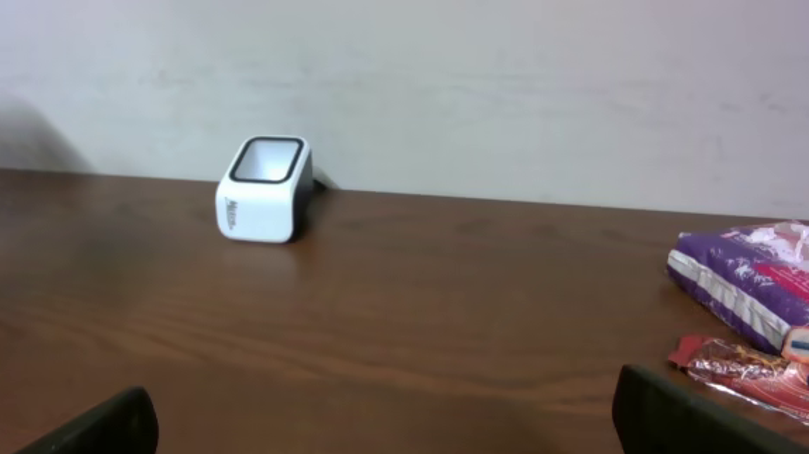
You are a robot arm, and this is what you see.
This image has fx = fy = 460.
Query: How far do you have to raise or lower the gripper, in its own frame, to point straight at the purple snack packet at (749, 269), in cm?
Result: The gripper should go 9 centimeters down.
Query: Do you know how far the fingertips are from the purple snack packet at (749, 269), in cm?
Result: About 40 centimeters straight-line.
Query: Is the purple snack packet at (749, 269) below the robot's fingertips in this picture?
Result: No.
